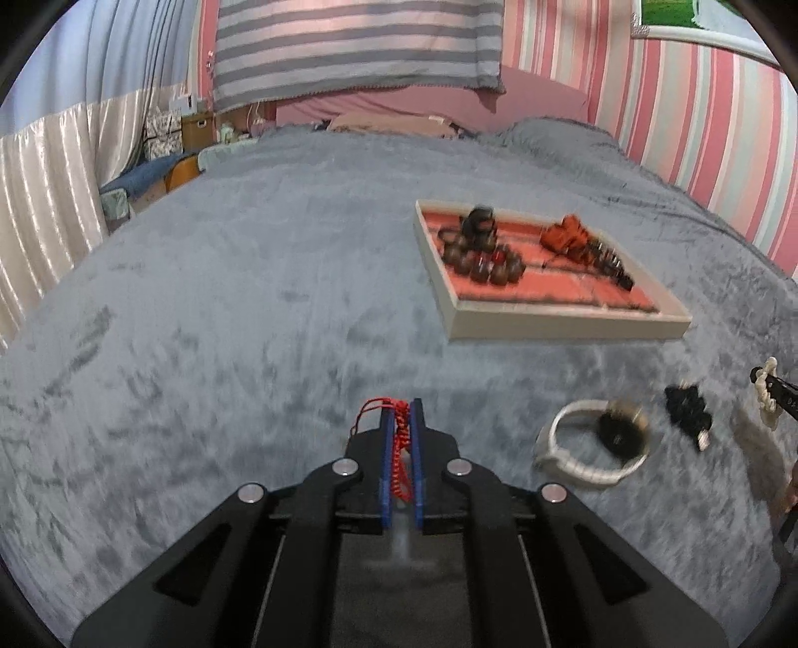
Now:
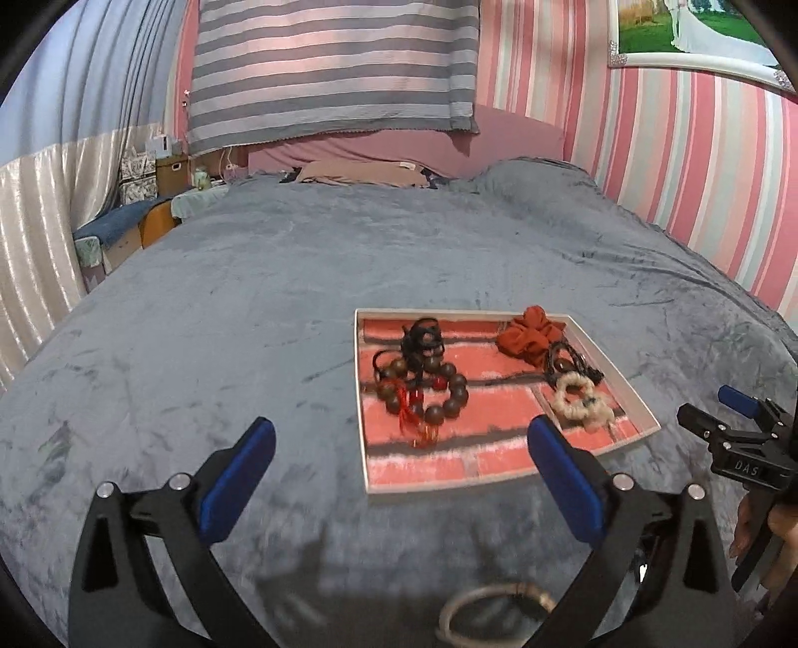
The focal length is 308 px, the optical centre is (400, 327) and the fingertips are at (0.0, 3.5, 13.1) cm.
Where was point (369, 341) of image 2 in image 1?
[430, 226]
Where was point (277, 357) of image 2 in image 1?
[341, 237]
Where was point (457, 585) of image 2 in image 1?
[544, 414]
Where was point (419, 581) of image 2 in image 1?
[509, 405]
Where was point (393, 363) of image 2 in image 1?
[455, 239]
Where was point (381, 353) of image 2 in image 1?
[443, 231]
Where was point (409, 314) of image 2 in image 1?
[463, 208]
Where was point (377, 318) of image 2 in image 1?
[434, 211]
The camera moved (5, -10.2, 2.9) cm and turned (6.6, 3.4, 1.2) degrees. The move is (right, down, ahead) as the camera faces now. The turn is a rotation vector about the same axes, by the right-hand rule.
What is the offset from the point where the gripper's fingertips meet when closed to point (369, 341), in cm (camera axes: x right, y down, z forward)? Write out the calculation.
Match in image 1: (430, 226)
Lens distortion: small
With the camera's turn undone = (430, 226) rotated by (-6.6, -3.4, -1.2) degrees = (409, 264)
Disparity in y = 264 − 341 = -77 px
Pixels from centre = 264 − 327 = -63 px
Depth = (focal length × move down − pixels from centre × move ahead) / disparity = (308 × (-10.2) − (-63) × 2.9) / (-77) = (-3141.6 − (-182.7)) / (-77) = -2958.9 / (-77) = 38.4 cm
Right of the camera = (x − centre x) × depth / focal length = (369 − 400) × 38.4 / 308 = -3.9 cm
Down from the camera = (y − centre y) × depth / focal length = (341 − 327) × 38.4 / 308 = 1.7 cm
Offset = (right, down, depth) − fingertips = (-3.9, 1.7, 38.4) − (0.0, 3.5, 13.1) = (-3.9, -1.8, 25.3) cm
Between the fingers? no
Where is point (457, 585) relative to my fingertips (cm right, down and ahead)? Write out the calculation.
Match in image 1: (544, 414)
Lens distortion: too large to triangulate
Depth ≈ 15.7 cm
Right of the camera ≈ 4.1 cm
Down from the camera ≈ 18.3 cm
Offset = (right, down, depth) − fingertips = (4.1, 18.3, 15.7) − (0.0, 3.5, 13.1) = (4.1, 14.8, 2.6) cm
Between the fingers? no
